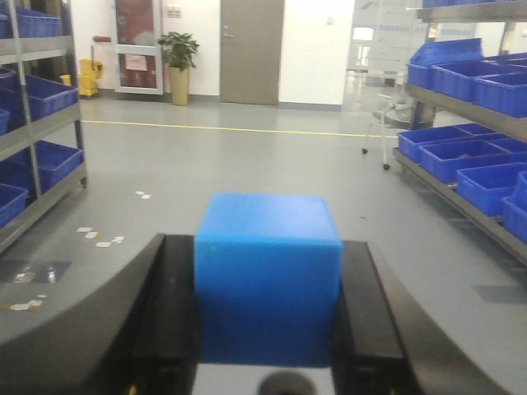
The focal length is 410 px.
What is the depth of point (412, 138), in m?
2.96
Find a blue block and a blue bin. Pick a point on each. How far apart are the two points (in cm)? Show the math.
Blue block: pixel (268, 254), depth: about 9.1 cm
Blue bin: pixel (482, 188), depth: about 211.2 cm
Gap in the image plane: about 116.8 cm
Depth gap = 211.2 - 9.1 = 202.1 cm
Distance = sqrt(gap in the image plane^2 + depth gap^2) = sqrt(116.8^2 + 202.1^2) = 233.4 cm
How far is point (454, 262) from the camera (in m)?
2.05
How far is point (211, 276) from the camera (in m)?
0.09
